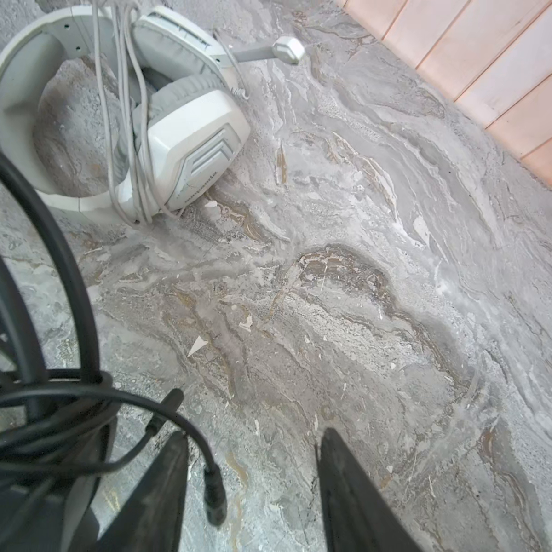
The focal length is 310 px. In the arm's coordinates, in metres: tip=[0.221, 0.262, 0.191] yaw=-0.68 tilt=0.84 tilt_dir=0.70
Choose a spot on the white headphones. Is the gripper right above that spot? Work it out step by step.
White headphones: at (198, 127)
Going straight down, the gripper lands at: (204, 411)
Error right in the image ≈ -0.021 m
Error up in the image ≈ 0.179 m
Image right, in the arm's axes = (cos(yaw), sin(yaw)) = (cos(-0.68), sin(-0.68)) = (0.778, -0.629)
Image up, in the arm's axes = (-sin(yaw), cos(yaw)) = (0.629, 0.778)
Move = error right · image right + error up · image up = -0.021 · (0.778, -0.629) + 0.179 · (0.629, 0.778) = (0.096, 0.152) m
Goal = tip + move = (0.221, 0.262) + (0.096, 0.152) = (0.317, 0.414) m
Length of the move = √(0.096² + 0.152²) = 0.180 m
Lined up (within 0.02 m)? 0.180 ≥ 0.02, so no
